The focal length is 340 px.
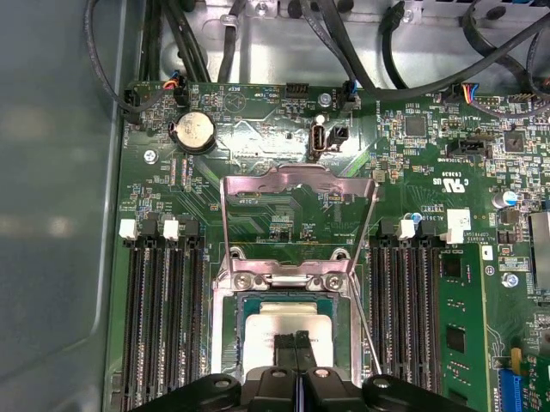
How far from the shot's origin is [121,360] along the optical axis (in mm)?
167

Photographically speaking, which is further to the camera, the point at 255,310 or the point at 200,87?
the point at 200,87

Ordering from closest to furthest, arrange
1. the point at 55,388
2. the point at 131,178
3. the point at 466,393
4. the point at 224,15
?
1. the point at 55,388
2. the point at 466,393
3. the point at 131,178
4. the point at 224,15

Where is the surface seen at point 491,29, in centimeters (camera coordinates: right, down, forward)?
(14.2, -11.7, 21.9)

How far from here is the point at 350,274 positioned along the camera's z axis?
0.178 metres

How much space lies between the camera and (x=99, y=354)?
165mm

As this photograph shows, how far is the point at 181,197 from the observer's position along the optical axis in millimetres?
181

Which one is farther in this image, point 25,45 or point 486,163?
point 486,163

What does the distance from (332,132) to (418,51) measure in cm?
9.0

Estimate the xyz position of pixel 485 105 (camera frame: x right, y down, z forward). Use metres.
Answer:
(0.124, -0.061, 0.197)

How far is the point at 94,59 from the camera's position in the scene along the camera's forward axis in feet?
0.488

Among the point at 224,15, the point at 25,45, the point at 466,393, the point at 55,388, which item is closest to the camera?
the point at 25,45

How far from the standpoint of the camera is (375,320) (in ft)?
0.574

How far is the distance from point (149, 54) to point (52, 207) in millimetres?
122

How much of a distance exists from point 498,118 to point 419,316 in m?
0.123

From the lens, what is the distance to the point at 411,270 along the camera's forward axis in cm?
17.7

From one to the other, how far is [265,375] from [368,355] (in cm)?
8.5

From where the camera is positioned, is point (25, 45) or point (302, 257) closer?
point (25, 45)

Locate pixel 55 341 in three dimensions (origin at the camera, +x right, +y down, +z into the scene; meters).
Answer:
(-0.085, 0.051, 0.131)

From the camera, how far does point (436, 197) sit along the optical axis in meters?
0.188

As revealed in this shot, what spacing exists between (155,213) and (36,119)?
7.3 cm

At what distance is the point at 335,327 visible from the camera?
171 mm

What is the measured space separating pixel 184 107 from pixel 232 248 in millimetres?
82
